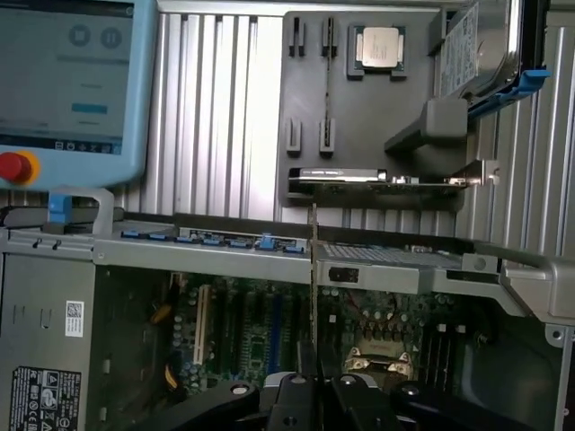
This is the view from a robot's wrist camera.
To reach the small grey bracket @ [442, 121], which is stationary, would the square silver-capped processor move closer to the camera or farther from the camera? closer
If the camera stays put, does the small grey bracket need to go right or left to end up horizontally centred? left
Compared with 2 cm, is the square silver-capped processor narrower? (yes/no) no
In the image, should the square silver-capped processor move up or down to reach the small grey bracket? down
Horizontally speaking, does the square silver-capped processor need to move left or right to be in the middle of the image? left
